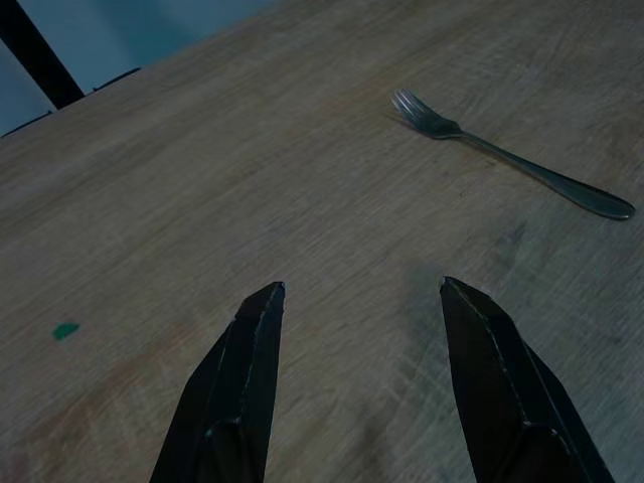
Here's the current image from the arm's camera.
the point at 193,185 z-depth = 29.3 cm.
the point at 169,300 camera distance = 23.3 cm.
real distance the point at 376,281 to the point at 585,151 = 16.0 cm.
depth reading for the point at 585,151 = 25.3 cm.
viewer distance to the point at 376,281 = 21.8 cm.
